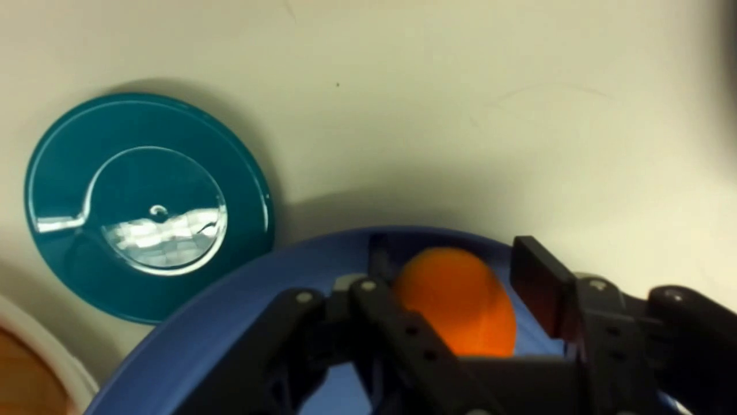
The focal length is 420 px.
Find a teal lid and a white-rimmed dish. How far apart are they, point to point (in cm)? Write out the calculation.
Teal lid: at (144, 190), depth ≈ 18.0 cm
White-rimmed dish: at (58, 358), depth ≈ 17.8 cm
Difference across the image ≈ 7.9 cm
Depth difference = 18.0 − 17.8 = 0.2 cm
Distance = √(difference across the image² + depth difference²) = √(7.9² + 0.2²) = 7.9 cm
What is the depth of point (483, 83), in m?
0.18
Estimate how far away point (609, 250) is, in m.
0.20
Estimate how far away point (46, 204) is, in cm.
17.6
